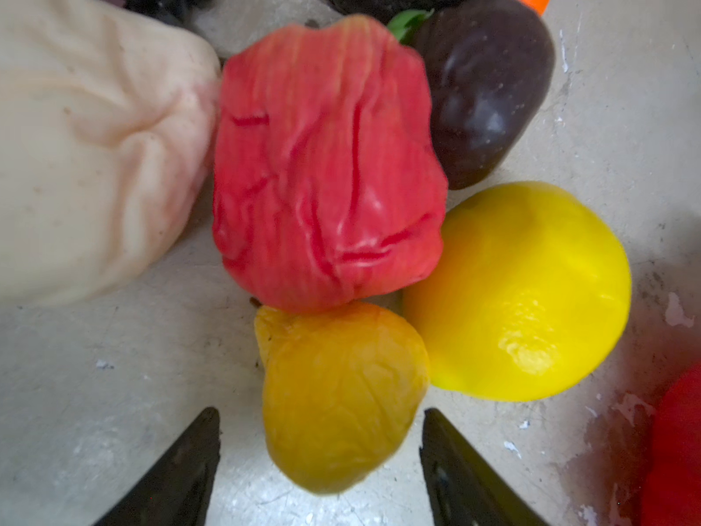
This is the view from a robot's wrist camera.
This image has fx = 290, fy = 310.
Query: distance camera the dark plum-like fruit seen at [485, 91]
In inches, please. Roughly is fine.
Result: 4 inches
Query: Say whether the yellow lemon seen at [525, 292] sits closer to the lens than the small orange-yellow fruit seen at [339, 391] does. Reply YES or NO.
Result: NO
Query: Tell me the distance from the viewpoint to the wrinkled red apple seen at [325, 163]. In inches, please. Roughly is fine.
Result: 2 inches
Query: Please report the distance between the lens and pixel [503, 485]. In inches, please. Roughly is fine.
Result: 3 inches
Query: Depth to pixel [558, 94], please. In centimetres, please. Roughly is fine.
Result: 19 centimetres
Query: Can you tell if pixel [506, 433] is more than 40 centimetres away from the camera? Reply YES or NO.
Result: NO
